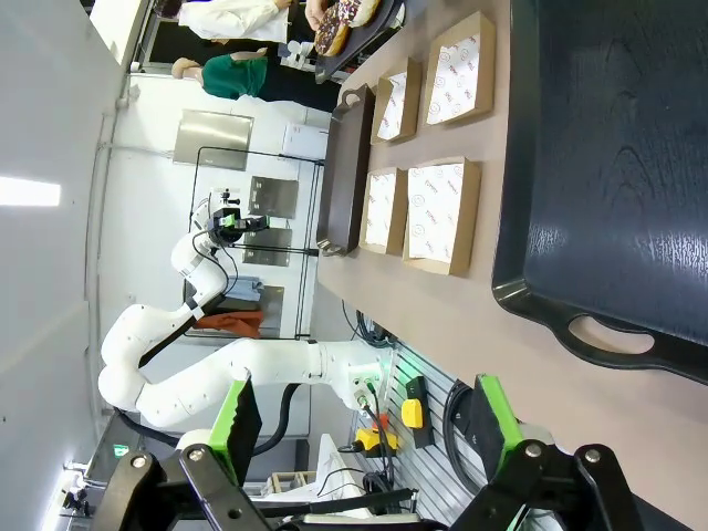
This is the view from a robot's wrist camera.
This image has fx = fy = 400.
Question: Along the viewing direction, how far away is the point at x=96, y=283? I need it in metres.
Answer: Roughly 3.5 metres from the viewpoint.

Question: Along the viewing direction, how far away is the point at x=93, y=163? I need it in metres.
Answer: Roughly 3.0 metres from the viewpoint.

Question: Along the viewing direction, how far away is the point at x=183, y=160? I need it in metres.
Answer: Roughly 3.6 metres from the viewpoint.

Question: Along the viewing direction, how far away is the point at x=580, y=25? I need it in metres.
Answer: Roughly 0.3 metres from the viewpoint.

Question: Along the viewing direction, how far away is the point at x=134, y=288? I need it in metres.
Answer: Roughly 3.7 metres from the viewpoint.

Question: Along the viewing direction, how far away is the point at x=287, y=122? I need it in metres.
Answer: Roughly 3.9 metres from the viewpoint.

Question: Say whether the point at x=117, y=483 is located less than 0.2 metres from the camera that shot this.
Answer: yes

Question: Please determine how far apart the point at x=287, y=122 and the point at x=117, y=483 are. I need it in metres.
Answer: Straight line: 4.2 metres.

